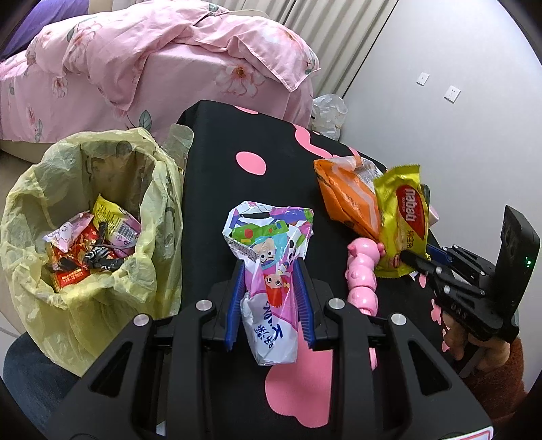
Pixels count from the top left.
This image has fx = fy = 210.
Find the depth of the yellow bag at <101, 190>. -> 221 millimetres
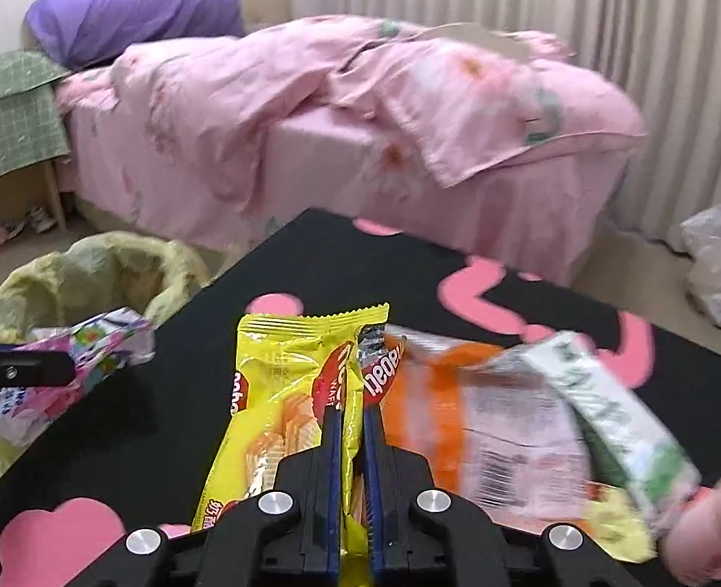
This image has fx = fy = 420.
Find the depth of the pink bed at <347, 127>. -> 538 millimetres
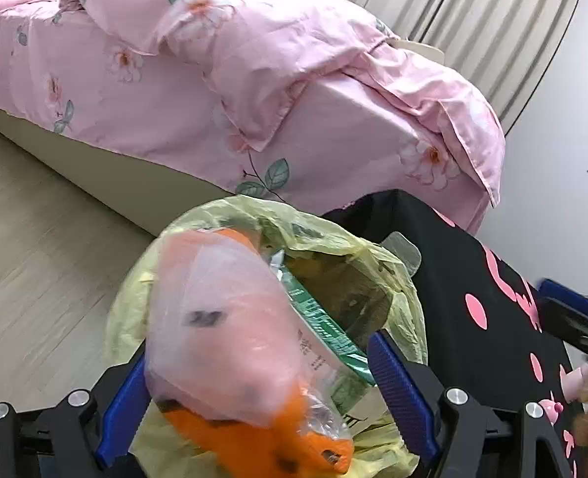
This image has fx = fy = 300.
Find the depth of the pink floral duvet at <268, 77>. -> 387 millimetres
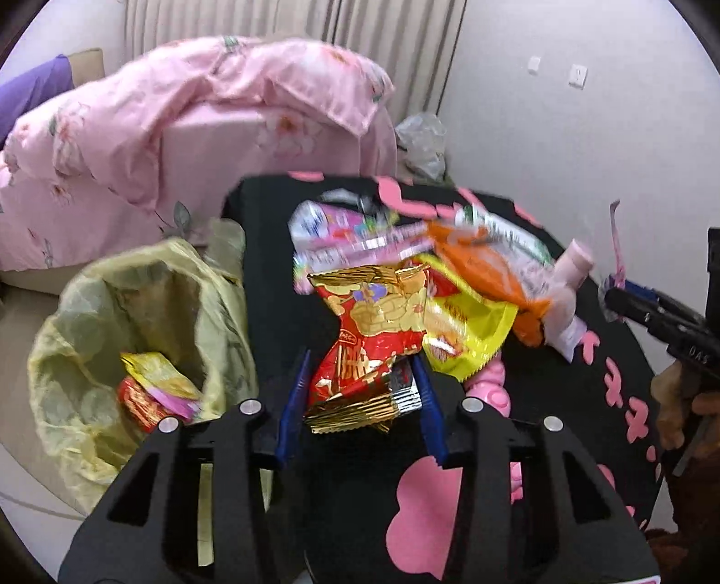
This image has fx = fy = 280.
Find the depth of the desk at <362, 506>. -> 118 millimetres
